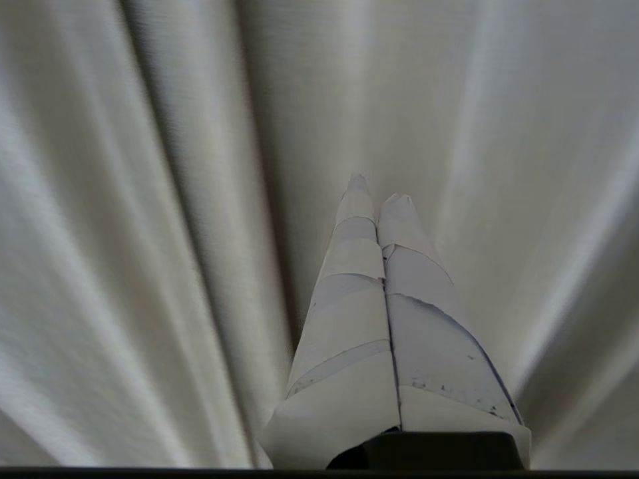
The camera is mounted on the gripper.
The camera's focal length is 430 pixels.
Relative to the camera, the surface at (396, 35) sits at a depth of 0.285 m.
Between the surface at (219, 186) and the surface at (190, 82), the nearer to the camera turns out to be the surface at (190, 82).
From the surface at (396, 35) to the surface at (219, 186) it is 0.167 m.
Seen from the camera, the surface at (185, 191) lies at a depth of 0.340 m.
